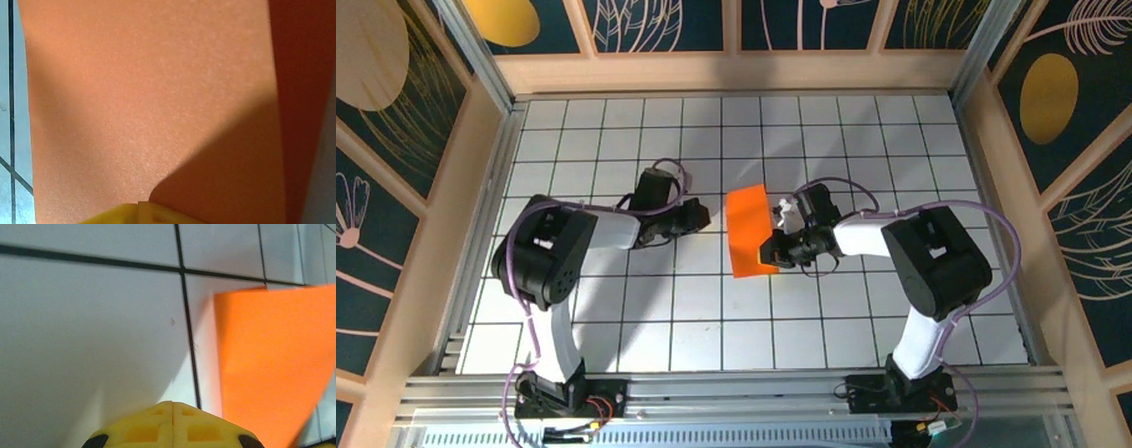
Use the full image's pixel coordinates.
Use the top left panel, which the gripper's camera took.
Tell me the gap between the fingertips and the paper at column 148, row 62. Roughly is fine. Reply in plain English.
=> 0.05 metres.
